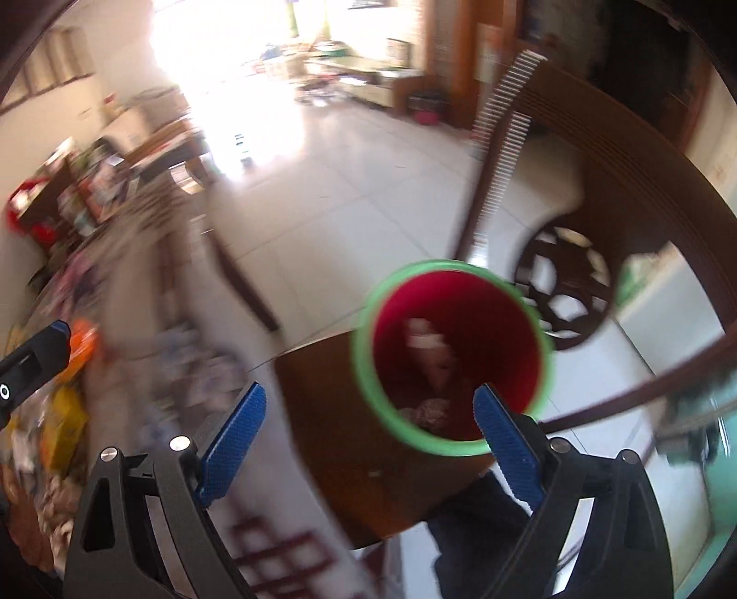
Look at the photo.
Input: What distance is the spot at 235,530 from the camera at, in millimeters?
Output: Roughly 164 mm from the viewpoint.
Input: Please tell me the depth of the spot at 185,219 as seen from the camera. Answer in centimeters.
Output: It's 36.6 cm away.
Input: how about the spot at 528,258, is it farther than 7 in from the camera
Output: yes
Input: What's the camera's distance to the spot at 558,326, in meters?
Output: Depth: 0.330 m.
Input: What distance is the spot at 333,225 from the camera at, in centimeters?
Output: 136.4 cm.
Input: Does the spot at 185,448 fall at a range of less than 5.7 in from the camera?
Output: yes
